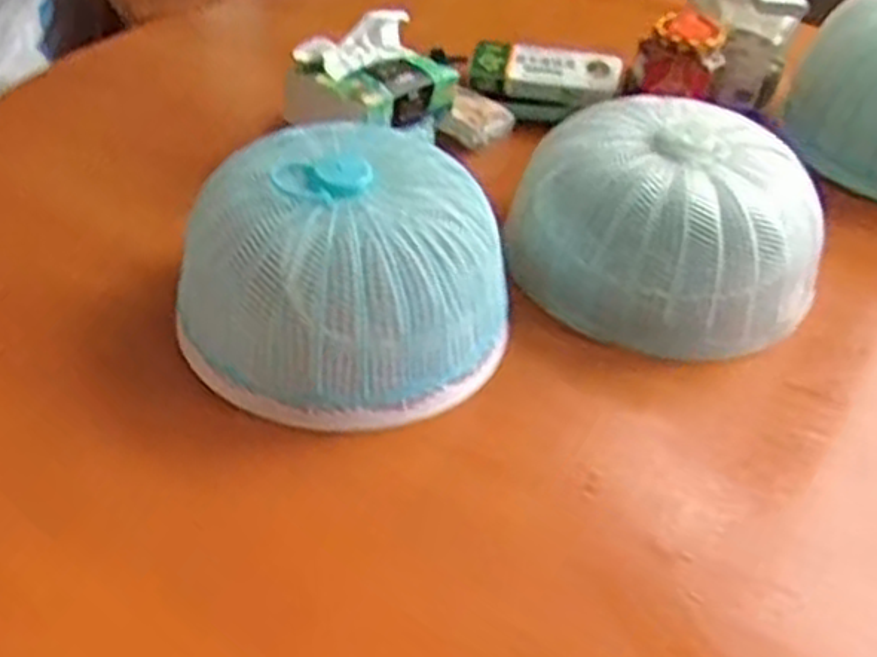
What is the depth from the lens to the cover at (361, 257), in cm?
71.3
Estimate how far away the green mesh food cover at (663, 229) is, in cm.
77.7
